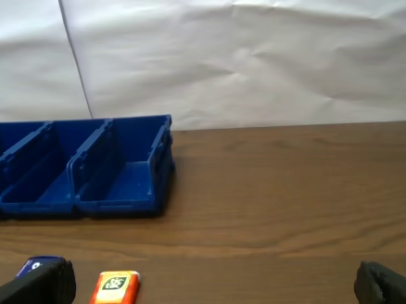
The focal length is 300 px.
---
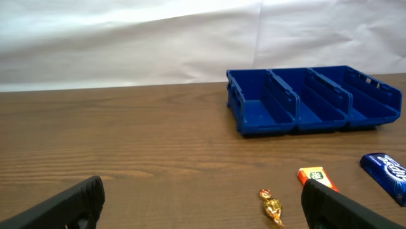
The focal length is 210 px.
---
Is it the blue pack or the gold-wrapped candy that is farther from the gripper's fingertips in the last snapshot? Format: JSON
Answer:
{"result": "blue pack"}
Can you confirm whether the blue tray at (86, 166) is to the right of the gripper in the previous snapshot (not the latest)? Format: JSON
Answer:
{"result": false}
